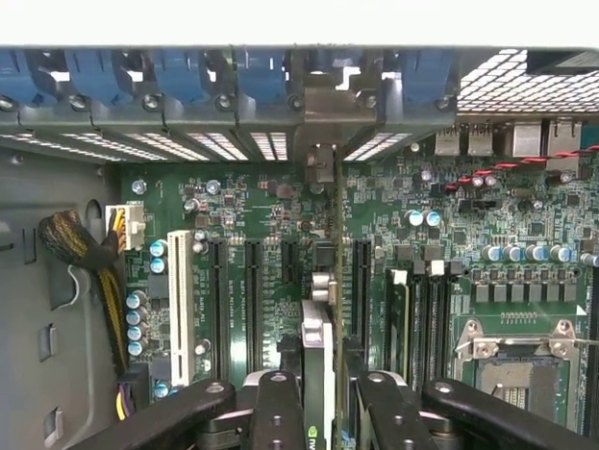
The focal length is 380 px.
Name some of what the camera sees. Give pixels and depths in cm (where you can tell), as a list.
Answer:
- gpu (316, 345)
- green motherboard (254, 201): 21.7 cm

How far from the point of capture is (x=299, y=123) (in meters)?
0.110

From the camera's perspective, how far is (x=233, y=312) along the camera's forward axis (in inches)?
8.65

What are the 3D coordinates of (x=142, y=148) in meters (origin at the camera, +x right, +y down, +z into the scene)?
(-0.064, -0.031, 0.154)

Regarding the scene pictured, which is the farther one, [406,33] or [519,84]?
[519,84]

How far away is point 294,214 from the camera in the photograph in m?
0.218

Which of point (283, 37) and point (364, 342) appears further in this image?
point (364, 342)

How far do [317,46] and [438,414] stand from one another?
0.095m

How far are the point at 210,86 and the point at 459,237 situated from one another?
172 millimetres

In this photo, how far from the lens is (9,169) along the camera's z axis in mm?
140

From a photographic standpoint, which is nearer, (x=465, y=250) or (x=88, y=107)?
(x=88, y=107)

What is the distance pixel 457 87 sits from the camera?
10.7 centimetres

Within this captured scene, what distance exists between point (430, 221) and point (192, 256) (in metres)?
0.136

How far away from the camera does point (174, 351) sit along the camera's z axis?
208 millimetres

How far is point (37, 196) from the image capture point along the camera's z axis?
0.155m

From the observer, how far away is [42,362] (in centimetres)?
15.8

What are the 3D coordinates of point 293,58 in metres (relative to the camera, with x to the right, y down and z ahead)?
(-0.002, -0.045, 0.102)

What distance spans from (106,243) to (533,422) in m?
0.168
